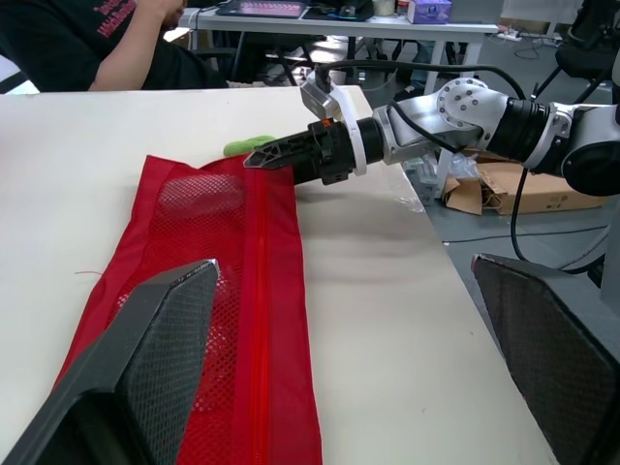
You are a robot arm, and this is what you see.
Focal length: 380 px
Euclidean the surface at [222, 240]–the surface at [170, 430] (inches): 11.0
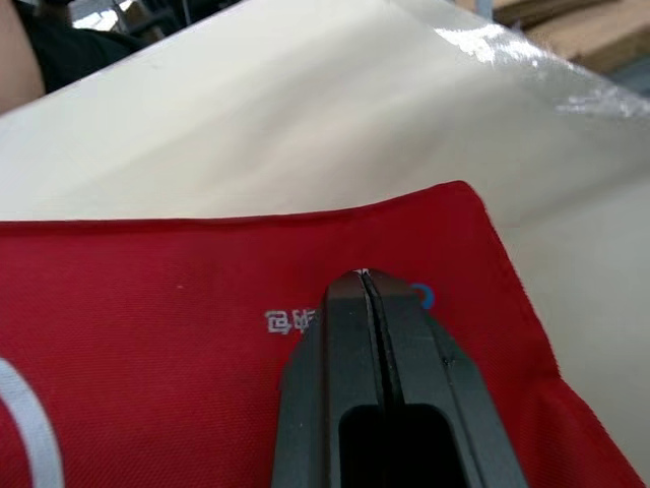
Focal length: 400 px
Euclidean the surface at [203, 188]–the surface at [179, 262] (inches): 4.4
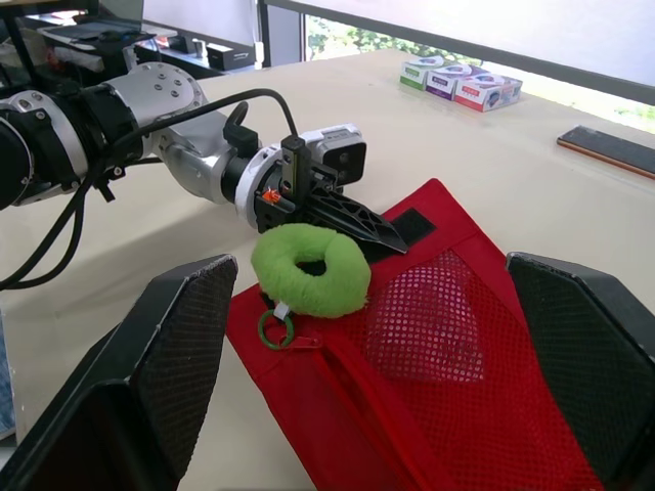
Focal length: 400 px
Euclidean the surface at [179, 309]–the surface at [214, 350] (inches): 0.8
